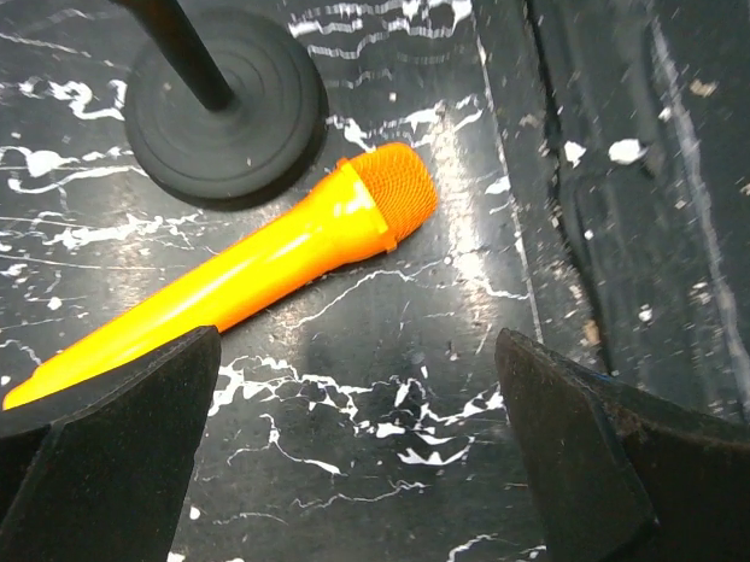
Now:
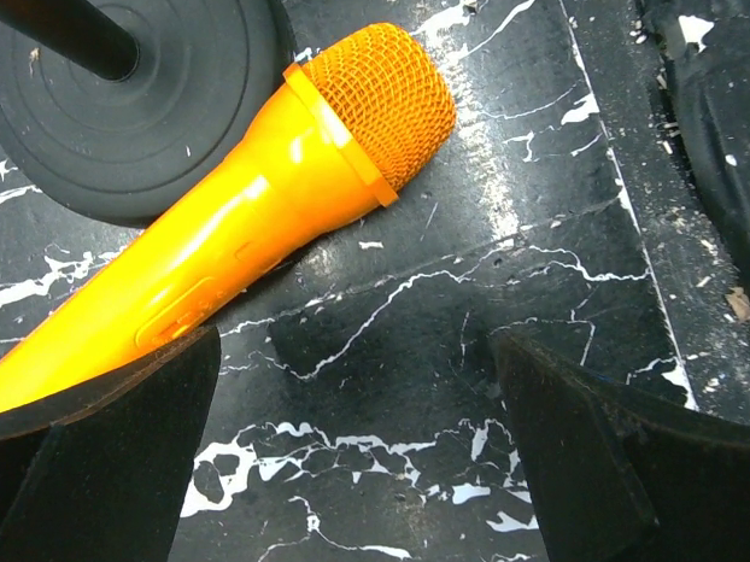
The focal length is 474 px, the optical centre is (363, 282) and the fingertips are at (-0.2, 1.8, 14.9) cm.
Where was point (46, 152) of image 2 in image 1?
[156, 145]
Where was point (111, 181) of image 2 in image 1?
[193, 170]
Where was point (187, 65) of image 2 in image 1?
[260, 112]
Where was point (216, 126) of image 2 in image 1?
[270, 151]
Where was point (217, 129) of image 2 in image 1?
[270, 153]
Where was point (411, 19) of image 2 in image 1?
[402, 112]
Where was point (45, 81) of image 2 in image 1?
[169, 103]
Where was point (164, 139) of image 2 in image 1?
[235, 152]
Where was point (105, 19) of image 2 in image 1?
[219, 75]
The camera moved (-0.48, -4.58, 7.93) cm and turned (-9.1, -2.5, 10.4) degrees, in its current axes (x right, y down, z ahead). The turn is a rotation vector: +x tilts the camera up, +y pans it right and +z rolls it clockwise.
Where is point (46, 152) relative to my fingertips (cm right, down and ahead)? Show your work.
In image 1: (156, 145)
Lens distortion: small
With the camera's turn undone = (156, 145) rotated by (9.1, 2.5, -10.4) degrees = (141, 103)
Shift in x = 141 - 46 = 95 px
Pixels from centre = 141 - 363 = -222 px
Depth = (focal length * move right - pixels from centre * move ahead) / shift = (474 * (-0.48) - (-222) * 7.93) / 95 = (-227.52 - (-1760.46)) / 95 = 1532.94 / 95 = 16.1 cm
Right of the camera ~ -10.9 cm
Down from the camera ~ -4.5 cm
Offset = (right, down, depth) - fingertips = (-10.9, -4.5, 16.1) - (-0.2, 1.8, 14.9) = (-10.7, -6.3, 1.2) cm
Between the fingers? no
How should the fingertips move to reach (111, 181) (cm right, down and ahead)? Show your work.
In image 1: (193, 170)
Lens distortion: small
With the camera's turn undone = (193, 170) rotated by (9.1, 2.5, -10.4) degrees = (184, 122)
Shift in x = 184 - 111 = 73 px
Pixels from centre = 184 - 363 = -179 px
Depth = (focal length * move right - pixels from centre * move ahead) / shift = (474 * (-0.48) - (-179) * 7.93) / 73 = (-227.52 - (-1419.47)) / 73 = 1191.95 / 73 = 16.3 cm
Right of the camera = (x - centre x) * depth / focal length = (111 - 363) * 16.3 / 474 = -8.7 cm
Down from the camera = (y - centre y) * depth / focal length = (181 - 282) * 16.3 / 474 = -3.5 cm
Offset = (right, down, depth) - fingertips = (-8.7, -3.5, 16.3) - (-0.2, 1.8, 14.9) = (-8.5, -5.3, 1.4) cm
Between the fingers? no
